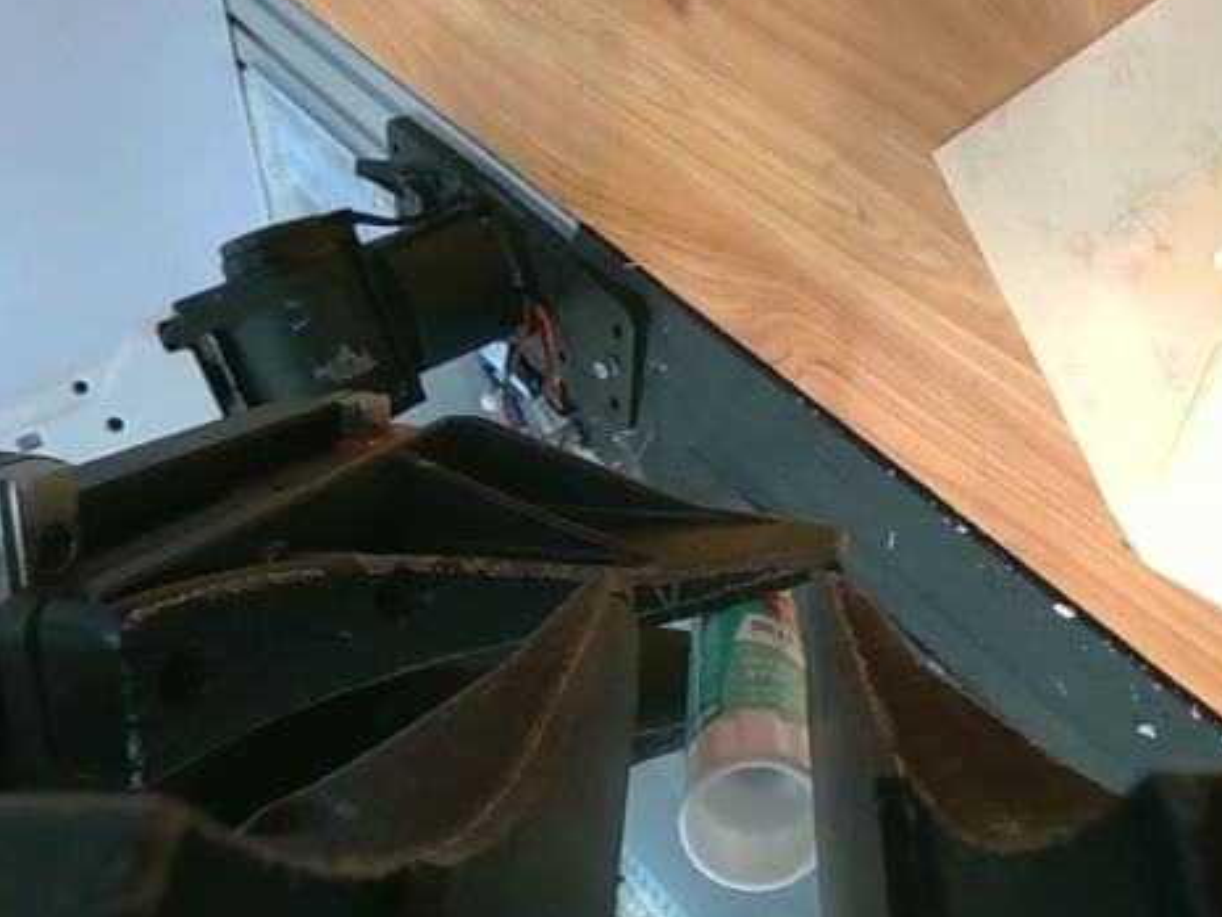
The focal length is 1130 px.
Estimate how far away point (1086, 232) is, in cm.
28.8
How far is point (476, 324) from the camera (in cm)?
50.1
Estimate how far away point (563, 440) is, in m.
0.56
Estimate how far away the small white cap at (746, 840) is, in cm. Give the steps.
Actual size ~ 1.7 cm
Opposite edges: (742, 761), (750, 889)
Size in the image = sqrt((750 - 742)**2 + (889 - 761)**2) = 128 px
Depth = focal length * actual size / size in the image = 1130 * 1.7 / 128 = 15.0 cm
